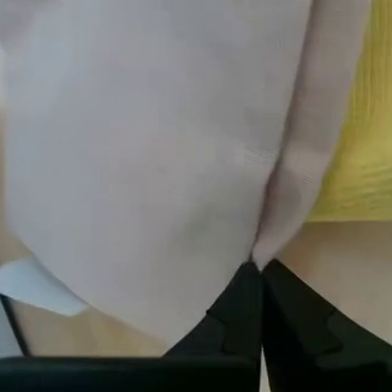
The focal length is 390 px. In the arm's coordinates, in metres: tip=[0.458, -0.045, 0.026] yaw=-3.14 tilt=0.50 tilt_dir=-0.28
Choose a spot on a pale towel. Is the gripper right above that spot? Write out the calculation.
Pale towel: pixel (153, 172)
Going straight down, the gripper lands at: (292, 255)
Error right in the picture ≈ -0.048 m
Error up in the picture ≈ 0.027 m
Picture right, in the arm's axes = (cos(yaw), sin(yaw)) = (cos(-3.14), sin(-3.14)) = (-1.000, -0.002)
Picture up, in the arm's axes = (-sin(yaw), cos(yaw)) = (0.002, -1.000)
Move = error right × picture right + error up × picture up = -0.048 × (-1.000, -0.002) + 0.027 × (0.002, -1.000) = (0.048, -0.027) m
Target = tip + move = (0.458, -0.045) + (0.048, -0.027) = (0.506, -0.072) m
Distance to move = √(0.048² + (-0.027)²) = 0.055 m
Lined up (within 0.02 m)? 0.055 ≥ 0.02, so no
